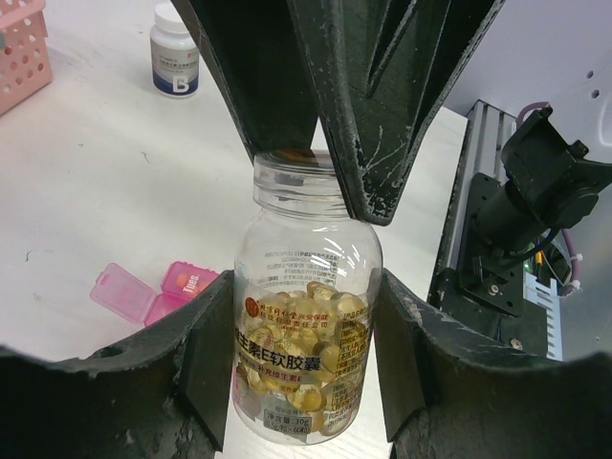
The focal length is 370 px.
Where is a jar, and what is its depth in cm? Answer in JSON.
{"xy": [309, 262], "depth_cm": 10.9}
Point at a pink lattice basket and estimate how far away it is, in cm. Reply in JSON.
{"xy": [24, 57], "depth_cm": 34.3}
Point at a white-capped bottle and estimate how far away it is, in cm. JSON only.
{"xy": [175, 56], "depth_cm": 38.9}
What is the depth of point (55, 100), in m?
0.378
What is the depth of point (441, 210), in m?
0.437
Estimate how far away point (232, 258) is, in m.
0.324
